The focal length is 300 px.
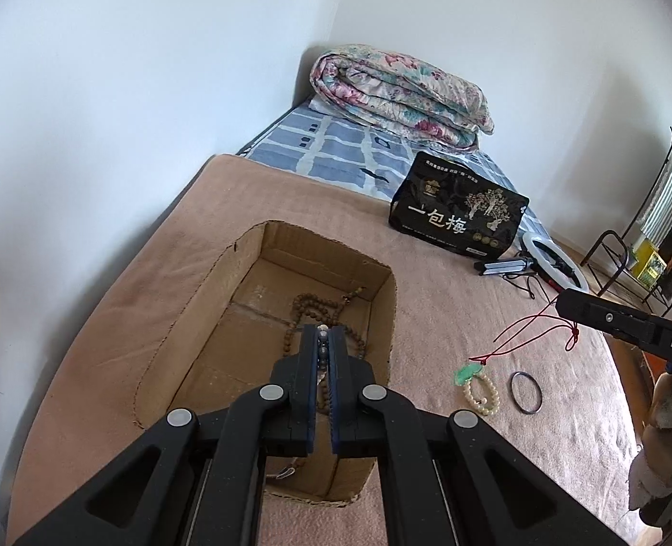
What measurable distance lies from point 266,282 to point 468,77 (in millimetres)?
1559

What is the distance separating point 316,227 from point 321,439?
0.314m

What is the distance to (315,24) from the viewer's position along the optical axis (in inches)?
31.87

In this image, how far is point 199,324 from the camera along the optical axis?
24.5 cm

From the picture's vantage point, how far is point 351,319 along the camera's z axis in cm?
34.0

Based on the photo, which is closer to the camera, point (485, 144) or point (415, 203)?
point (415, 203)

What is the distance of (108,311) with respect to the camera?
9.69 inches

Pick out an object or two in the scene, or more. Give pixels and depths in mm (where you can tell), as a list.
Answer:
- green pendant [468, 373]: 334 mm
- cream bead bracelet [482, 392]
- thin red cord [535, 335]
- dark metal bangle [526, 392]
- long brown wooden bead necklace [314, 307]

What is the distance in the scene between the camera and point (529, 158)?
56.51 inches

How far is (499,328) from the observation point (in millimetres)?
411

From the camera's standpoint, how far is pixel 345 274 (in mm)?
356

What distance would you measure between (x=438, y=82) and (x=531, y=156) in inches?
39.60

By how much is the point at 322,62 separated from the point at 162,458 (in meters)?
1.106

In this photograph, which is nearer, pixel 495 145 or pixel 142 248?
pixel 142 248

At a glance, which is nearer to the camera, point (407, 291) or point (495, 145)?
point (407, 291)

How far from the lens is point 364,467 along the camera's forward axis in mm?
184

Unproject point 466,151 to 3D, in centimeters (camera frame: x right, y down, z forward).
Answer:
(54.3, -49.3, 106.1)

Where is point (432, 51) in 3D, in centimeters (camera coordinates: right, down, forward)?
(51.4, -111.4, 113.8)
